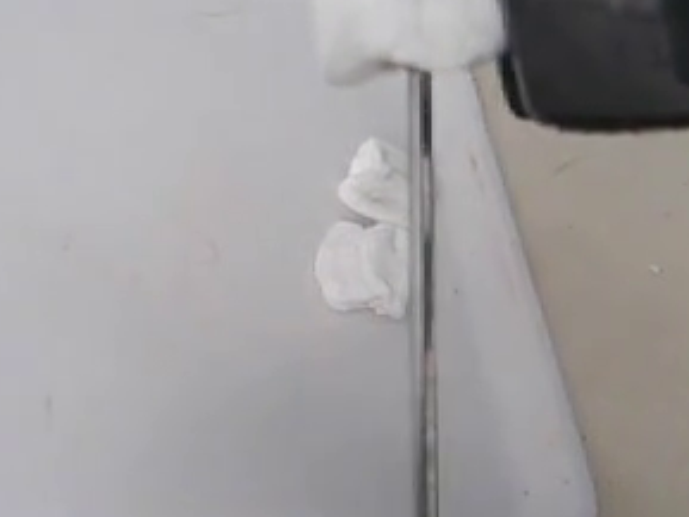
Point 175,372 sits 11 in from the camera.
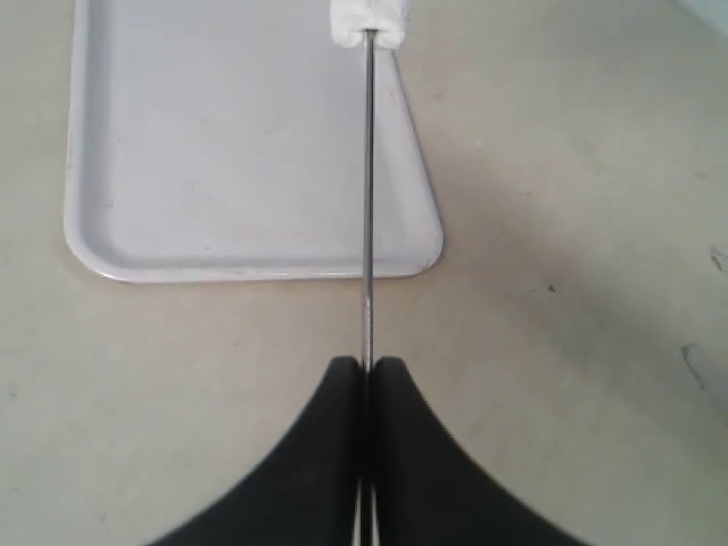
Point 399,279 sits 12 in from the camera.
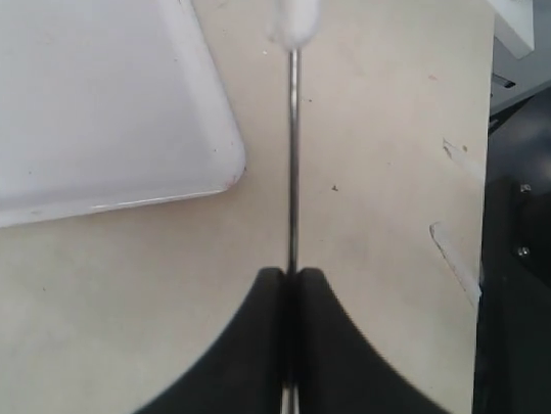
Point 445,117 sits 19 in from the camera.
